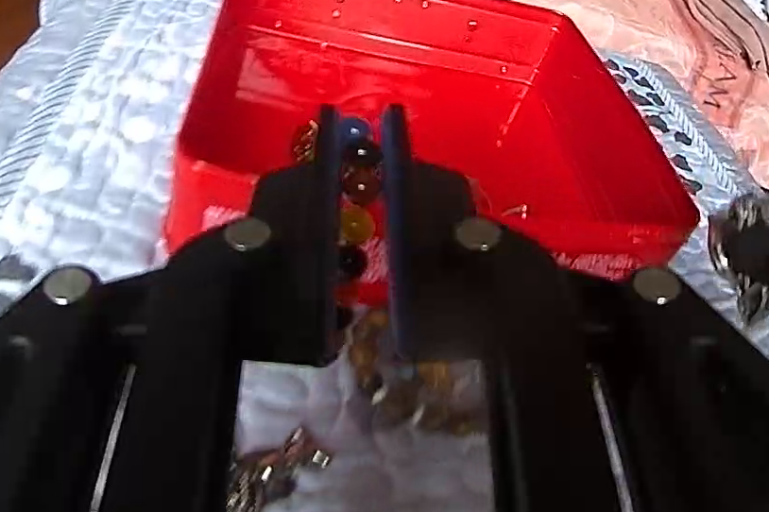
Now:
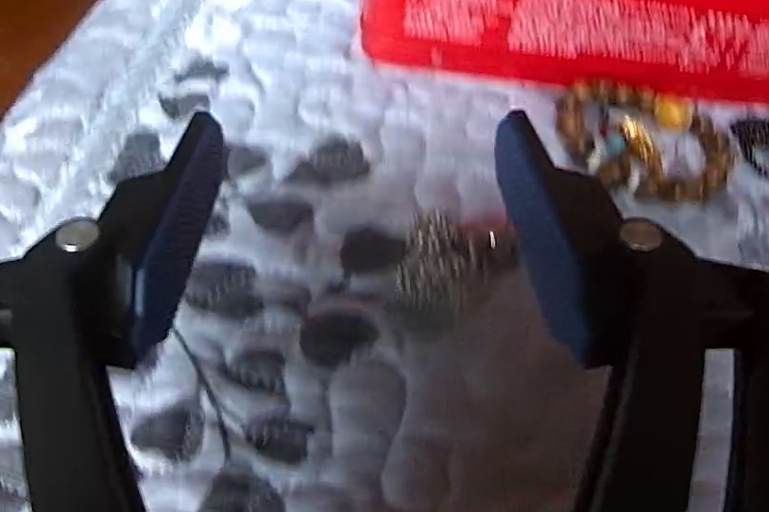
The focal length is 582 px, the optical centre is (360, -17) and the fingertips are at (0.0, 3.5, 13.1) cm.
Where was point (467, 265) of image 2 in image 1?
[241, 495]
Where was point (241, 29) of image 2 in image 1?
[53, 219]
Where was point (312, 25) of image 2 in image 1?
[120, 219]
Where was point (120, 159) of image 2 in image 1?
out of view
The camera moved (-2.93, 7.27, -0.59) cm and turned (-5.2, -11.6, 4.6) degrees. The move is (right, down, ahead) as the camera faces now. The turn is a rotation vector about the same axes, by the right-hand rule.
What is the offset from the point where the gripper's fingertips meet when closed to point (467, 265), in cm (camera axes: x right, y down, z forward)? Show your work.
Match in image 1: (241, 495)
Lens distortion: too large to triangulate
Depth ≈ 16.0 cm
Right of the camera ≈ 3.2 cm
Down from the camera ≈ 8.6 cm
Offset = (right, down, depth) - fingertips = (3.2, 8.6, 16.0) - (0.0, 3.5, 13.1) = (3.2, 5.1, 2.9) cm
Is that point where the fingertips would close? no
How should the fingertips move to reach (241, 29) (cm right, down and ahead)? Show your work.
Match in image 1: (53, 219)
Lens distortion: too large to triangulate
Depth ≈ 25.4 cm
Right of the camera = (x - centre x) × depth / focal length = (241 - 360) × 25.4 / 582 = -5.2 cm
Down from the camera = (y - centre y) × depth / focal length = (29 - (-17)) × 25.4 / 582 = 2.0 cm
Offset = (right, down, depth) - fingertips = (-5.2, 2.0, 25.4) - (0.0, 3.5, 13.1) = (-5.2, -1.5, 12.3) cm
Is that point where the fingertips would close? no
